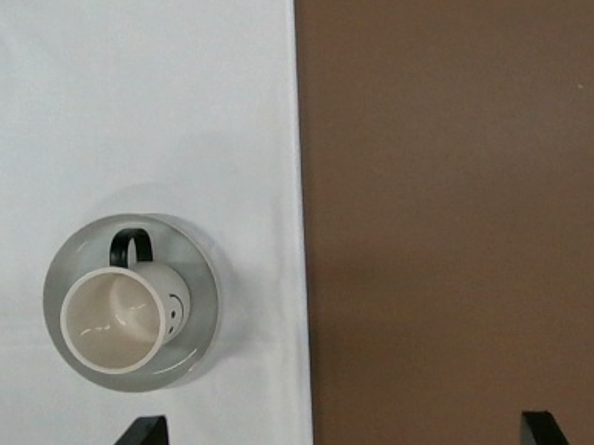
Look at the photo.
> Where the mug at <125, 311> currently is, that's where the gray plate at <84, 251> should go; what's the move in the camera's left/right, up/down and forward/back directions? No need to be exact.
Right 0.06 m / down 0.06 m / back 0.04 m
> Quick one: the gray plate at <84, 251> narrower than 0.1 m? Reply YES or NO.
NO
